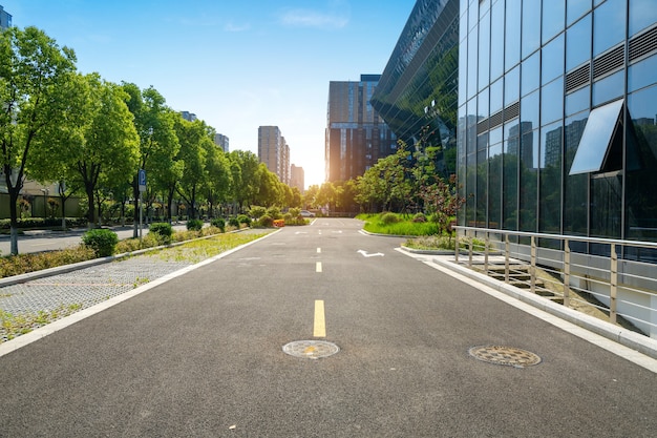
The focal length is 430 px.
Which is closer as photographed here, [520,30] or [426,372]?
[426,372]

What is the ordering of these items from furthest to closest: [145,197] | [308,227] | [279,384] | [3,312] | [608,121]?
[145,197]
[308,227]
[608,121]
[3,312]
[279,384]

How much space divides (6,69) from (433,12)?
40.6 m

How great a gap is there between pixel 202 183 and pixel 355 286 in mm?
32368

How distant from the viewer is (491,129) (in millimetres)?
22359

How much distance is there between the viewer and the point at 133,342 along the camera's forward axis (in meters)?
5.64

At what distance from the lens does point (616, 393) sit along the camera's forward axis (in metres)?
4.17

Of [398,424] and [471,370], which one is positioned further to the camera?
[471,370]

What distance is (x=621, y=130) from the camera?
40.8 feet

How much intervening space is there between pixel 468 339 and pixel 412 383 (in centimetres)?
194

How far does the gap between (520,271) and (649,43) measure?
26.7 ft

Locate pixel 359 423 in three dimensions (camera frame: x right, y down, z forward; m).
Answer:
(0.25, 1.65, 3.47)

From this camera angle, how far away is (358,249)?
21.0 metres

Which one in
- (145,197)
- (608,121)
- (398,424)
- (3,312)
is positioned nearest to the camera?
(398,424)

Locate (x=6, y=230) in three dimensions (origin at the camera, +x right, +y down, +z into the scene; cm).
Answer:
(-2574, 92, 3447)

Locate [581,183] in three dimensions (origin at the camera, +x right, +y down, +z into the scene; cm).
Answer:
(849, -120, 1443)

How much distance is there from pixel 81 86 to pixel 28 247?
9.50 m

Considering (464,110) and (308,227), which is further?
(308,227)

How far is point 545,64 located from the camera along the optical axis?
17.2m

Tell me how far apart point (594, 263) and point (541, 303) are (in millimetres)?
7005

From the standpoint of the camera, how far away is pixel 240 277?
11.5 metres

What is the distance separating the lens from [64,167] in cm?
1916

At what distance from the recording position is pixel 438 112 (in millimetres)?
47125
